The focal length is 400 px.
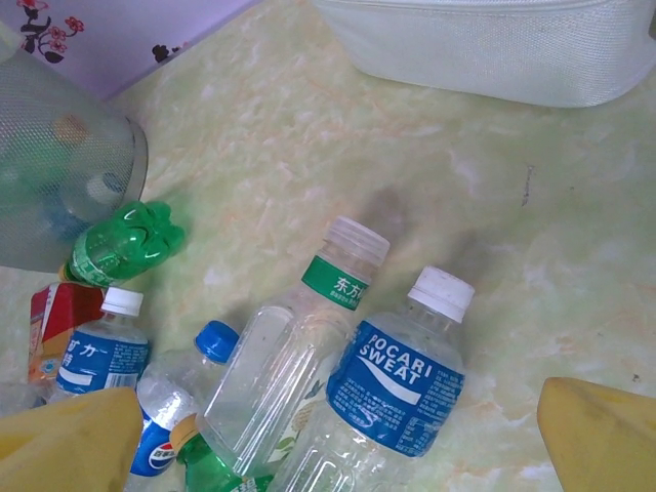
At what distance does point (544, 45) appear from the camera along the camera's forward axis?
0.654ft

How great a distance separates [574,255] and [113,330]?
35.1 centimetres

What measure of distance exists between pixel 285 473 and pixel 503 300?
0.154m

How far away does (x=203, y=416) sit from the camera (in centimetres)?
24.8

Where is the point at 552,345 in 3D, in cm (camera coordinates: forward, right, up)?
(21.2, 11.9, -5.3)

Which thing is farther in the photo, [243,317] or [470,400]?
[243,317]

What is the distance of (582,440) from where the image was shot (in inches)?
3.05

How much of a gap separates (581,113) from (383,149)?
0.128 m

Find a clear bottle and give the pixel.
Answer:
(286, 359)

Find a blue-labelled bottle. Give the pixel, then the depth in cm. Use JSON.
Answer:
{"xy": [395, 391], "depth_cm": 18.6}

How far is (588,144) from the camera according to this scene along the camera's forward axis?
0.754 feet

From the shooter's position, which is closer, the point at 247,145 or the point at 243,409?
the point at 243,409

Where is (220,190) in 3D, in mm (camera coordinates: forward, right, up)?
(385, -106, 55)

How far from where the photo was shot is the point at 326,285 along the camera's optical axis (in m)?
0.239

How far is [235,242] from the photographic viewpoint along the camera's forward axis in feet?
1.163

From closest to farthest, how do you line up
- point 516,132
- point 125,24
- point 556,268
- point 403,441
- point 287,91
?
point 403,441
point 556,268
point 516,132
point 287,91
point 125,24

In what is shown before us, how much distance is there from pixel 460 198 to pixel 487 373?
0.360ft

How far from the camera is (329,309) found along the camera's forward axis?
0.774 feet

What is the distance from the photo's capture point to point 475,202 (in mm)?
255
